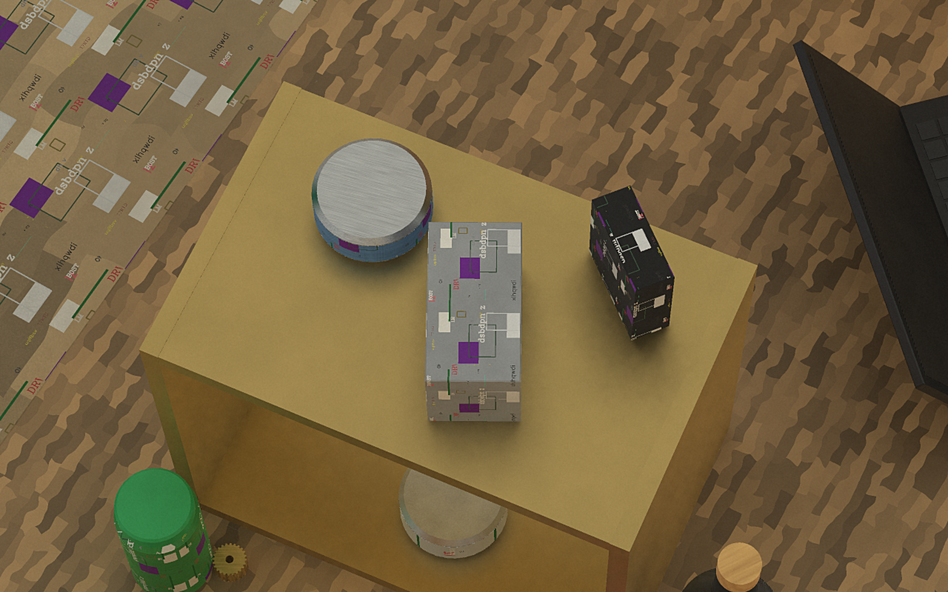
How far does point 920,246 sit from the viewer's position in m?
2.287

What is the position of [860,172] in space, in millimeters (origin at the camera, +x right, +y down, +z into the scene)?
(301, -96, 2240)

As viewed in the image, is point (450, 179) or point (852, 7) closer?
point (450, 179)

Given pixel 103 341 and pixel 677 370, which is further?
pixel 103 341

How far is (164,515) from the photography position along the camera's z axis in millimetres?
2146

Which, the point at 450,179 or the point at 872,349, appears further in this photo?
the point at 872,349

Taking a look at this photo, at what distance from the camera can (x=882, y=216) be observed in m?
2.236

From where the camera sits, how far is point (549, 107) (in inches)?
95.83

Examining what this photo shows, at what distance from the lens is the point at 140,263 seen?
2379mm

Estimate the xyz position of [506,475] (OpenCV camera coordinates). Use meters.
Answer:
(0.023, 0.123, 1.971)

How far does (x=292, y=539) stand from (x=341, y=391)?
0.964 feet

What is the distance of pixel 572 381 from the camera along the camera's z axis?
199.9 cm

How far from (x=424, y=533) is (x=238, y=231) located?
0.315m

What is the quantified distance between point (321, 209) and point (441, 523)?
32.5 centimetres

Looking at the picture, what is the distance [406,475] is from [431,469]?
0.273 m

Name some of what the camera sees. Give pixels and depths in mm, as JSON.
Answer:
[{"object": "gear", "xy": [225, 564], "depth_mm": 2249}, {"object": "jar", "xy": [163, 532], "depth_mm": 2140}]

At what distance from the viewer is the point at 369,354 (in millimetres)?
2010

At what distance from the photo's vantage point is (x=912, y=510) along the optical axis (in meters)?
2.278
